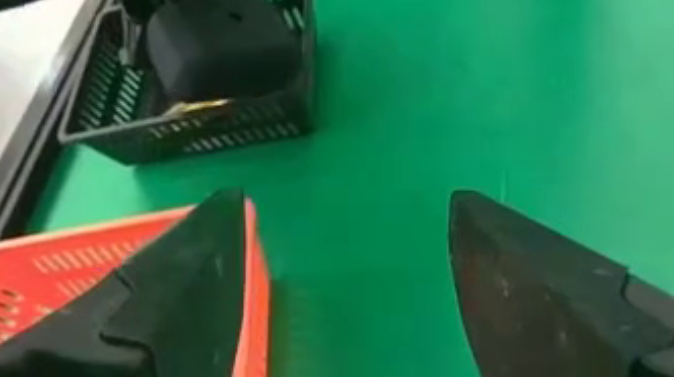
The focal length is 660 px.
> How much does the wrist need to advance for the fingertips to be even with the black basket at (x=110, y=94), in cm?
31.4 centimetres
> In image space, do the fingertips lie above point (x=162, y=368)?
Yes
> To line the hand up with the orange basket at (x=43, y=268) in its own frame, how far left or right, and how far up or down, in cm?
Left 14.2 centimetres, down 14.7 centimetres
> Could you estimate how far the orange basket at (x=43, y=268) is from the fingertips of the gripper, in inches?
11.3 inches
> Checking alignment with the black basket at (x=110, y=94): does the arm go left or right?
Left
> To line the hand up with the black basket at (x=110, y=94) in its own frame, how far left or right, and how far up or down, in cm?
Left 13.0 centimetres, down 8.7 centimetres
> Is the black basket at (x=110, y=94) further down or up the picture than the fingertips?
Up
